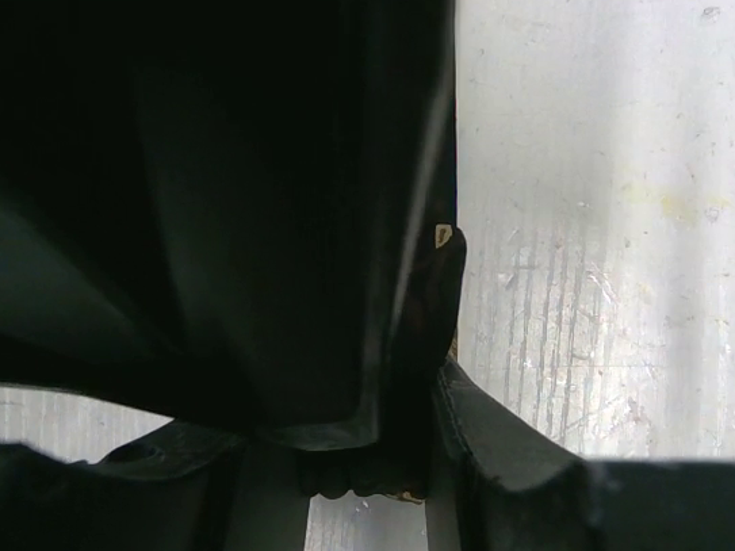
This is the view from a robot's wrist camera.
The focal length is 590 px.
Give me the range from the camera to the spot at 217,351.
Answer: 6.3cm.
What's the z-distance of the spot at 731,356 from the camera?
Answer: 15.4cm.
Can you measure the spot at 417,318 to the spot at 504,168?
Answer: 6.2cm.
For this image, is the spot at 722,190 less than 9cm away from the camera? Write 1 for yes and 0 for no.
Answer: 0
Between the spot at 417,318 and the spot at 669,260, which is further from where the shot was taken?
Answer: The spot at 669,260.
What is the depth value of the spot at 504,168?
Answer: 15.7cm.
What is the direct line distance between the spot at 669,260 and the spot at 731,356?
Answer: 3.1cm.
